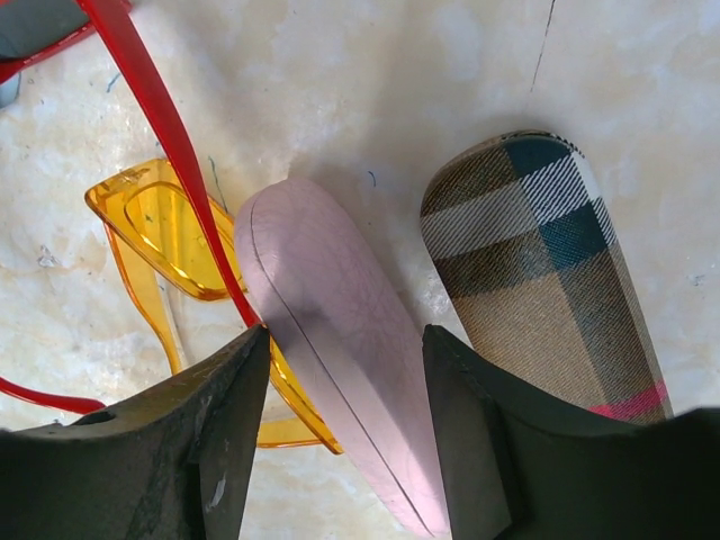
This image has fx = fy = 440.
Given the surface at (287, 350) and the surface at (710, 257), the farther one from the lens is the surface at (710, 257).
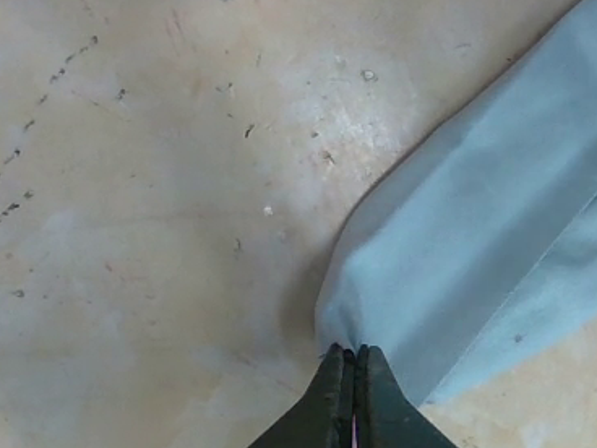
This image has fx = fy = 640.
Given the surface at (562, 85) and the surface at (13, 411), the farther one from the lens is the surface at (562, 85).
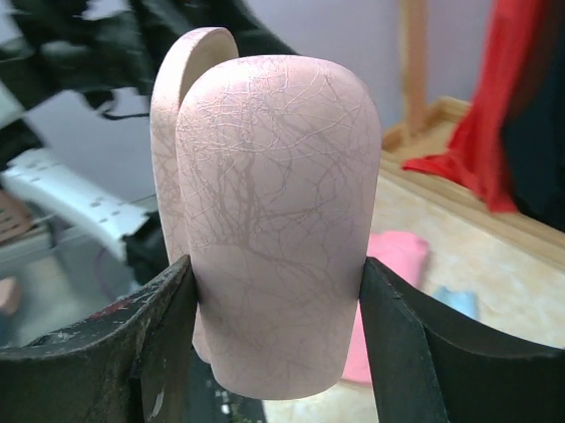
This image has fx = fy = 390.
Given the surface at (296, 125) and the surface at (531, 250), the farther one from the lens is the surface at (531, 250).
